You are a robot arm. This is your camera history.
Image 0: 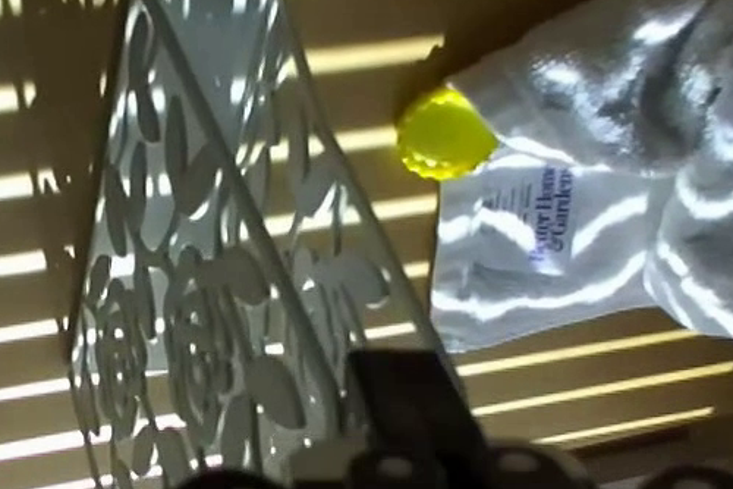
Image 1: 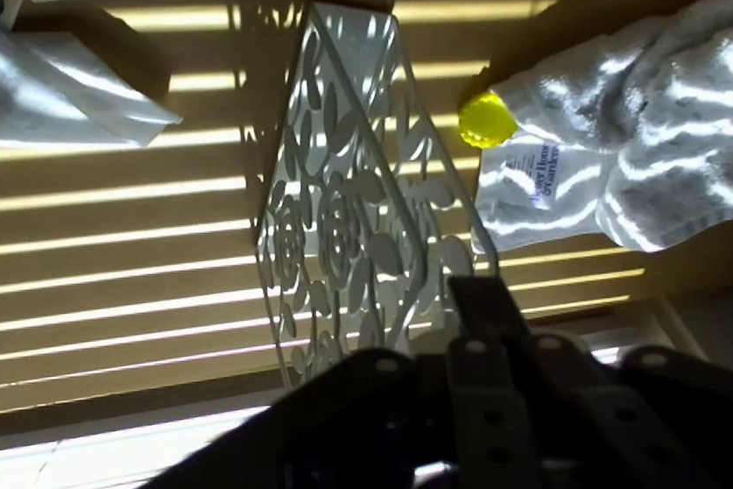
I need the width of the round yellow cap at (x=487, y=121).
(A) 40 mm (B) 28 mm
B
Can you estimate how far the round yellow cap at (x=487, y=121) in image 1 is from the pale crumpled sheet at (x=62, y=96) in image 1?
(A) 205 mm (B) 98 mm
A
